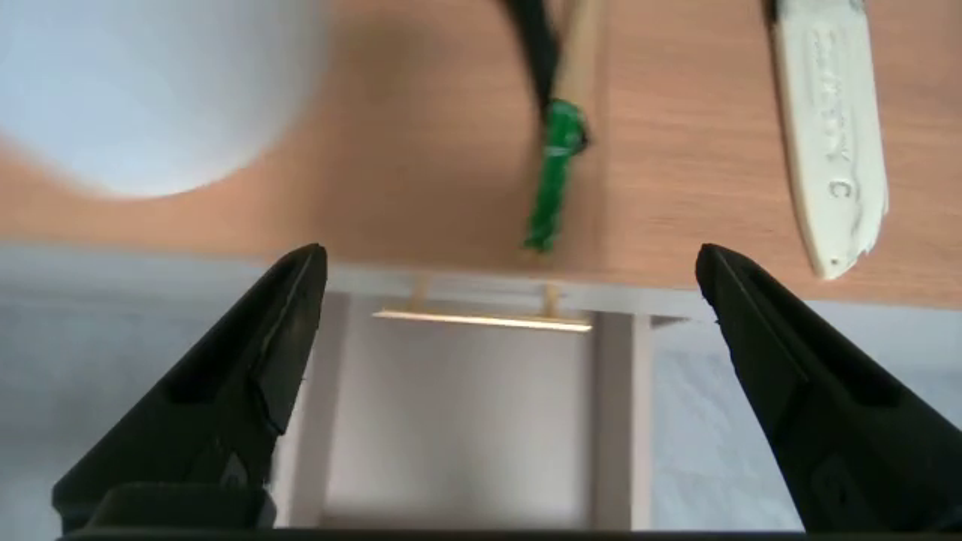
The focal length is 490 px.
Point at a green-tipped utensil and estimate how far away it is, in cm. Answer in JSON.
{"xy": [552, 182], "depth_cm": 21.6}
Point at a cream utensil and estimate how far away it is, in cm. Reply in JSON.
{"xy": [830, 136], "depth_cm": 21.8}
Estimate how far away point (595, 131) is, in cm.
22.5
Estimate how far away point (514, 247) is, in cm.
21.3
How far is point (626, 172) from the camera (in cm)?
22.1
